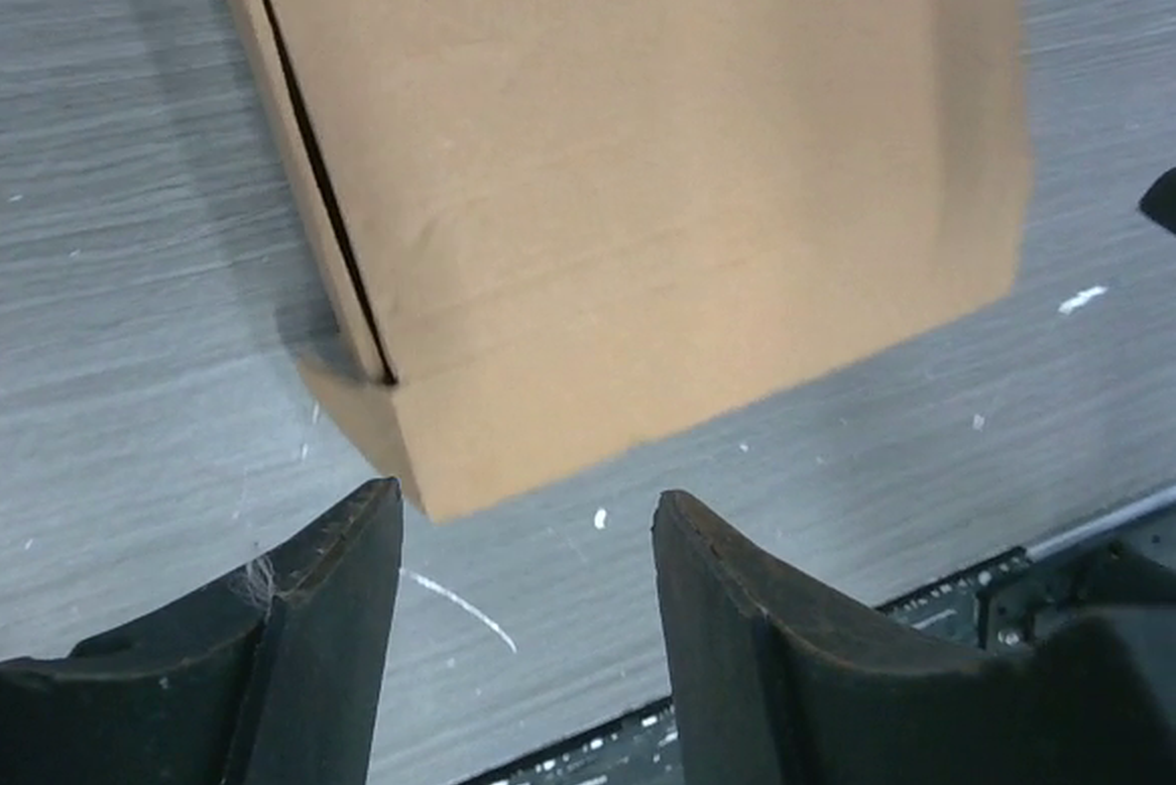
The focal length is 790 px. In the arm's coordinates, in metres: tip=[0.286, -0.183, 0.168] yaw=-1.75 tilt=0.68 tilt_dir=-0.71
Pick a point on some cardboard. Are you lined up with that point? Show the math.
Cardboard: pixel (632, 174)
Spot straight below the gripper: (403, 368)
Error right in the image ≈ 0.071 m
Error up in the image ≈ 0.055 m
Image right, in the arm's axes = (cos(yaw), sin(yaw)) = (cos(-1.75), sin(-1.75)) = (-0.178, -0.984)
Image up, in the arm's axes = (-sin(yaw), cos(yaw)) = (0.984, -0.178)
Move = error right × image right + error up × image up = 0.071 × (-0.178, -0.984) + 0.055 × (0.984, -0.178) = (0.041, -0.080) m
Target = tip + move = (0.286, -0.183) + (0.041, -0.080) = (0.327, -0.263) m
Distance to move = √(0.041² + (-0.080)²) = 0.090 m
Lined up (within 0.02 m)? 0.090 ≥ 0.02, so no
